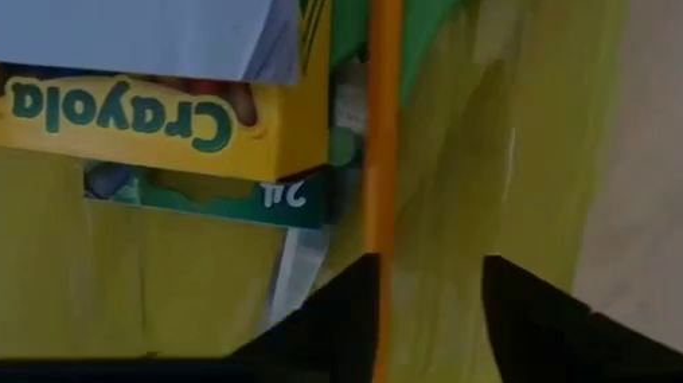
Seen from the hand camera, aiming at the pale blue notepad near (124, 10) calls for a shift up.
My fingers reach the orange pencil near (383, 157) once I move 13 mm to the left, 28 mm up and 12 mm forward.
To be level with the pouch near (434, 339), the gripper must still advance 19 mm.
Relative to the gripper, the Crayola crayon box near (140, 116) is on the left.
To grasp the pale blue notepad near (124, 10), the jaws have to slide left.
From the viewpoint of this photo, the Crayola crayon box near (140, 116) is 92 mm away.
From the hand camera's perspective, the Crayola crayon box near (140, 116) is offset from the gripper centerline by 41 mm up.
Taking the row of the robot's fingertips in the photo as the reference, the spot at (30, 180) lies above it.
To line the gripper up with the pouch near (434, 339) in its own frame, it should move 2 mm to the right and 33 mm down.
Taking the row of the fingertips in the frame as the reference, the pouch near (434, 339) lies below it.
